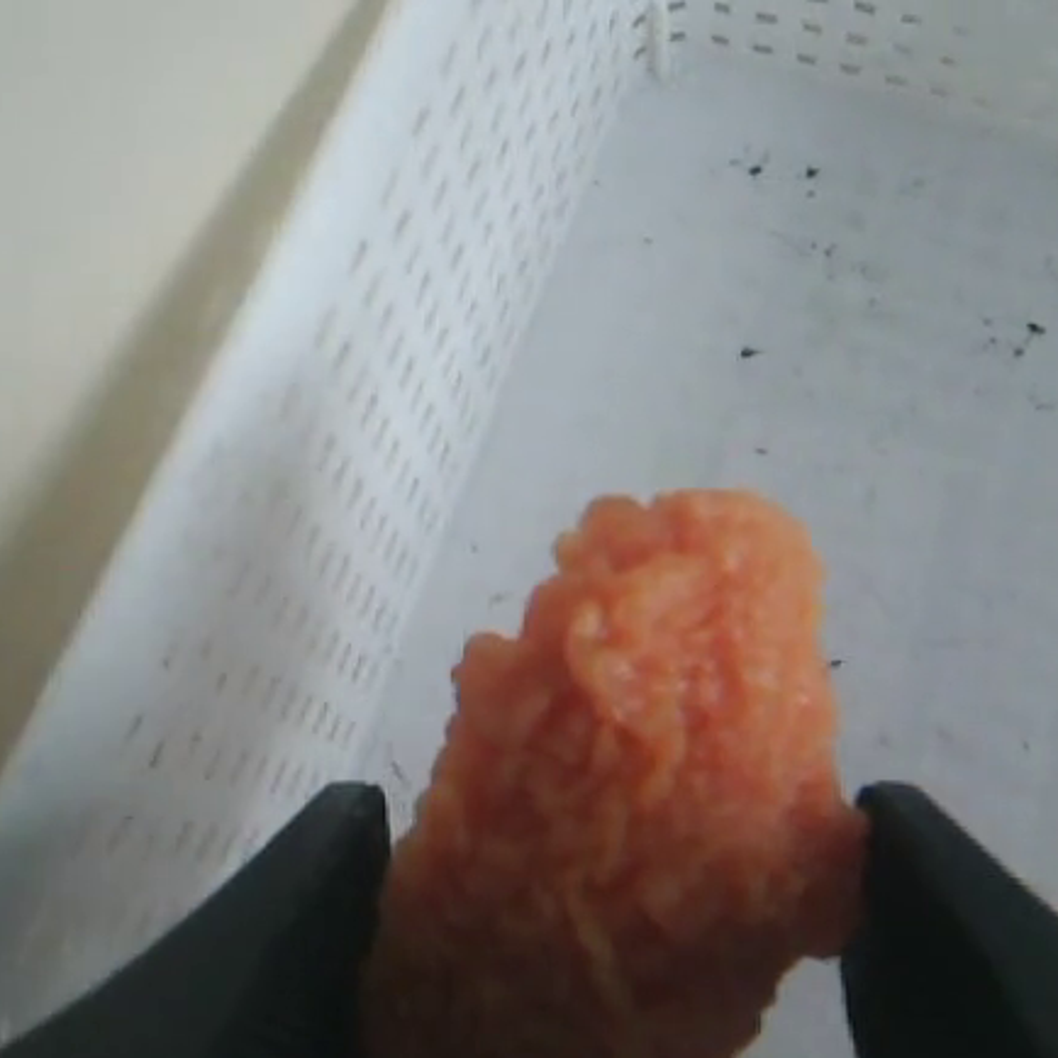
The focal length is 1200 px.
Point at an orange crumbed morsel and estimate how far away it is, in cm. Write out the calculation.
Position in the image: (620, 705)
Opposite edges: (410, 830), (861, 830)
Span in pixels = 861 - 410 = 451 px
True span ≈ 3.9 cm
Depth = focal length * true span / span in pixels = 1200 * 3.9 / 451 = 10.4 cm
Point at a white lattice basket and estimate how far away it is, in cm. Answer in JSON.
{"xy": [1010, 315], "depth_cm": 22.2}
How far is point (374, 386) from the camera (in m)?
0.157
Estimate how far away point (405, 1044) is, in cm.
9.9
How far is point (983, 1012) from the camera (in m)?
0.082
